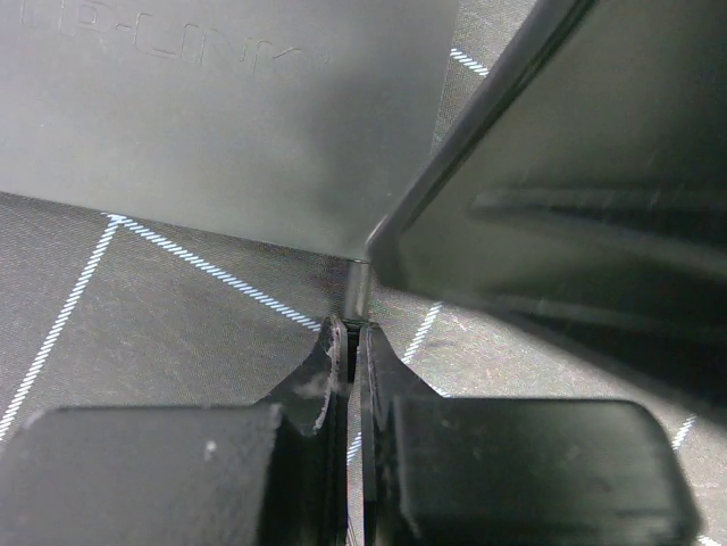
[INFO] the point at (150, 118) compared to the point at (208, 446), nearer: point at (208, 446)
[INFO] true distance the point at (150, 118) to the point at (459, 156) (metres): 0.10
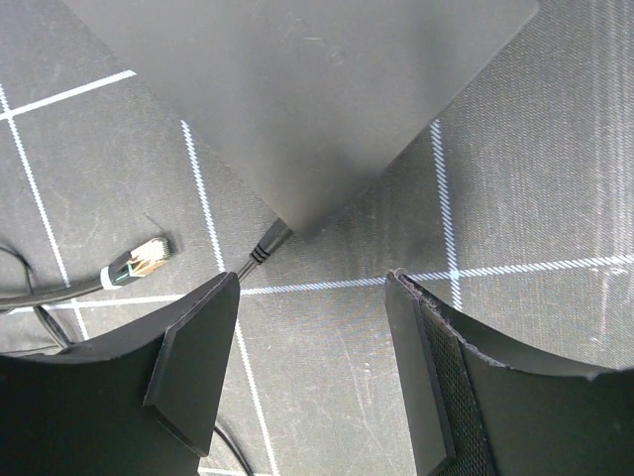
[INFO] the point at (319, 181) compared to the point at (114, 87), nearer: point at (319, 181)
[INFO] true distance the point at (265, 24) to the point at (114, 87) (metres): 0.09
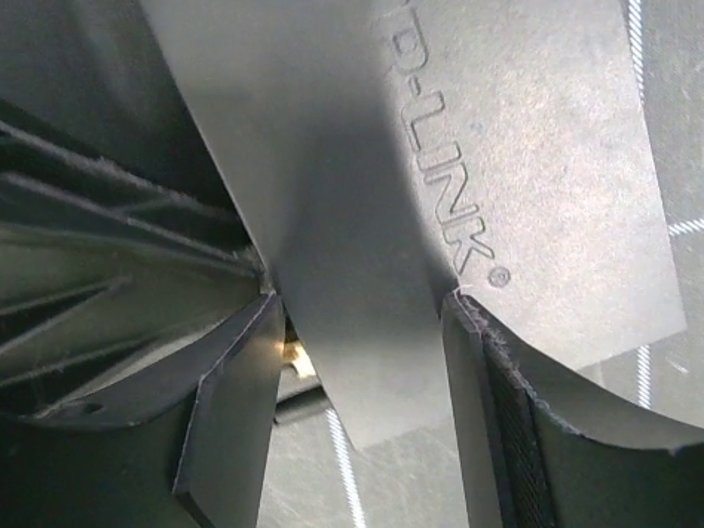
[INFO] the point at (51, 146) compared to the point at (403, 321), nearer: point at (51, 146)
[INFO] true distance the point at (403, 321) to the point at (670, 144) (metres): 0.09
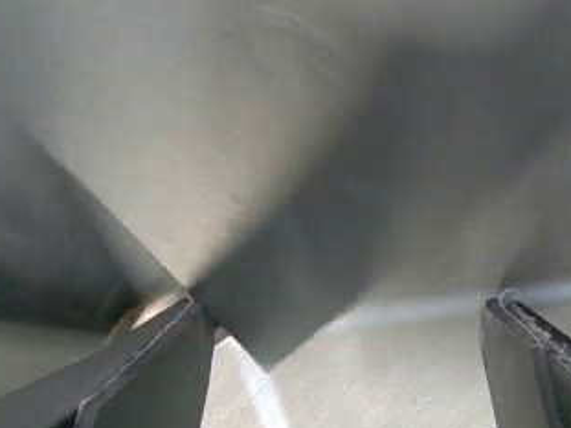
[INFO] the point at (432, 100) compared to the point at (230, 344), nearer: point at (432, 100)
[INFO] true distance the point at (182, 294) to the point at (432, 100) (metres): 0.08
